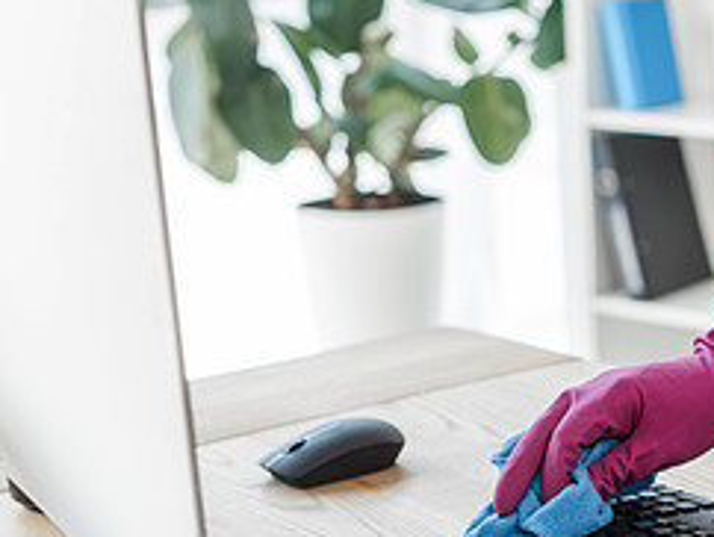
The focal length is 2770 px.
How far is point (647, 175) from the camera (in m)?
4.422
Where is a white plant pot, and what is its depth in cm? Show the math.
Location: (373, 269)
Opposite edges: (311, 305), (444, 216)
Size in the image = √((444 - 311)² + (305 - 216)²) = 160 px
Actual size ≈ 25.8 cm
Depth = focal length · actual size / size in the image = 2770 · 25.8 / 160 = 446.7 cm
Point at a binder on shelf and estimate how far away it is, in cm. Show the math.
Location: (647, 213)
Opposite edges: (624, 134), (671, 290)
Size in the image = √((671 - 624)² + (290 - 134)²) = 163 px
Actual size ≈ 26.1 cm
Depth = focal length · actual size / size in the image = 2770 · 26.1 / 163 = 443.5 cm
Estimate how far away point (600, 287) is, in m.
4.484
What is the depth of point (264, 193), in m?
5.098
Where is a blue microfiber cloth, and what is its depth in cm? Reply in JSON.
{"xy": [550, 514], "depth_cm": 194.7}
